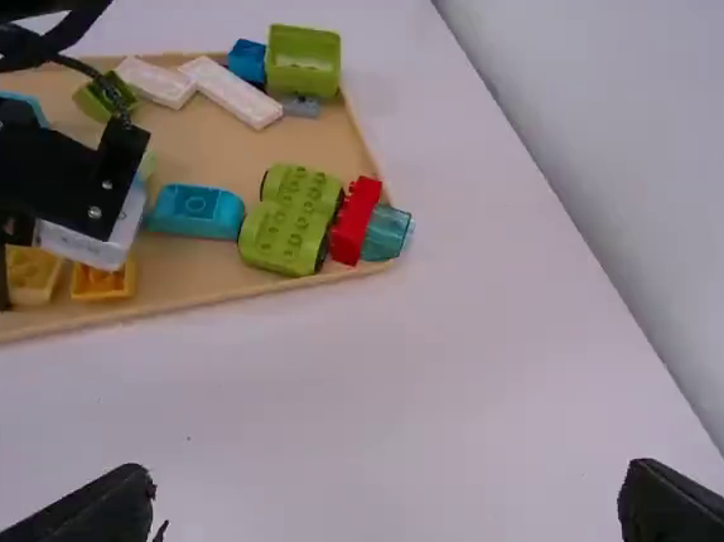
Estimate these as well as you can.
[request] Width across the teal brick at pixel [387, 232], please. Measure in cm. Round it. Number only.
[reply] 3
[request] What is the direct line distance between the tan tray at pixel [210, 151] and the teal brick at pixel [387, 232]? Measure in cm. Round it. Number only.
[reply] 17
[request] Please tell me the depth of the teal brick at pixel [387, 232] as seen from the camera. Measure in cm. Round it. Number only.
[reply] 36
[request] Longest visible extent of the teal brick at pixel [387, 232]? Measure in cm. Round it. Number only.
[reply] 4
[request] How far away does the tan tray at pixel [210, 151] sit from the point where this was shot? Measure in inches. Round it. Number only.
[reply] 16
